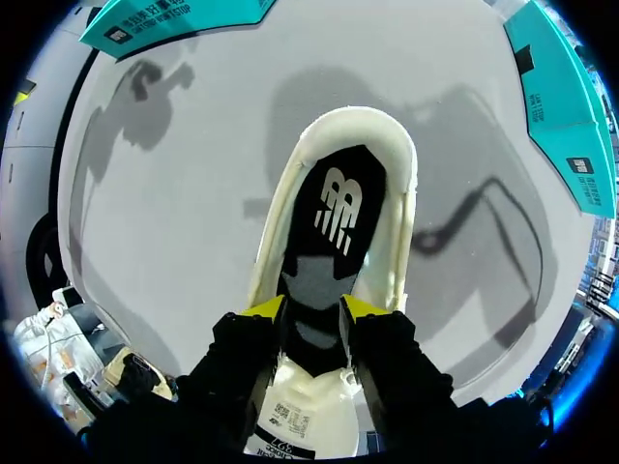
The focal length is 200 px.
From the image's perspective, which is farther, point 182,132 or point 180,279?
point 180,279

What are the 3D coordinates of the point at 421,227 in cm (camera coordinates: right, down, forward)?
(10.5, 0.5, 18.2)

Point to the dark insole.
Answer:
[335,207]

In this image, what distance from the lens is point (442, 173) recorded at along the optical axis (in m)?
0.172

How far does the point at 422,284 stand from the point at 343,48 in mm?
267

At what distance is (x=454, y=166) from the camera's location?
0.170 m

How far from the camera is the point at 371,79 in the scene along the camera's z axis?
0.163 metres

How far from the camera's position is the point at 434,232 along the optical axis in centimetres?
18.2

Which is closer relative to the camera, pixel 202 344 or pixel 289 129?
pixel 289 129

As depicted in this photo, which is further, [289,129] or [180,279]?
[180,279]

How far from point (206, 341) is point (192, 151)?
0.799ft

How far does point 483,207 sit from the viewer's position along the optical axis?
0.173 m

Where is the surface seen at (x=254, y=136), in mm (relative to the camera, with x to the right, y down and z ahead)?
(-57, -83, 179)

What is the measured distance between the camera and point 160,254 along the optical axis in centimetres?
20.5

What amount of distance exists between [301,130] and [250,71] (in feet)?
0.316

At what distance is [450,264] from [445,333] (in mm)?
103

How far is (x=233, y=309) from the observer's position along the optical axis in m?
0.207

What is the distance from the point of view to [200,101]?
176 mm
